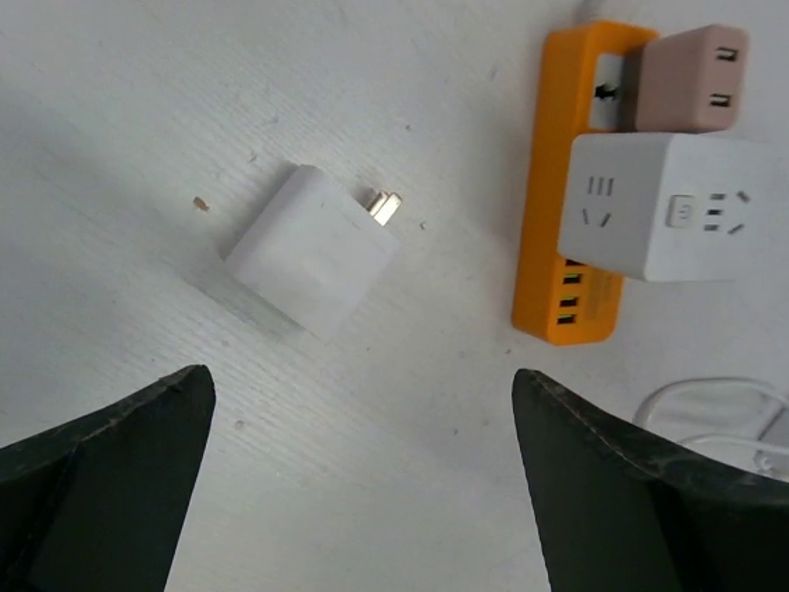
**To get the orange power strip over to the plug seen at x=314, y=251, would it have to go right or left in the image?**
left

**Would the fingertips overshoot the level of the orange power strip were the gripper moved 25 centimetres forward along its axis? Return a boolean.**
true

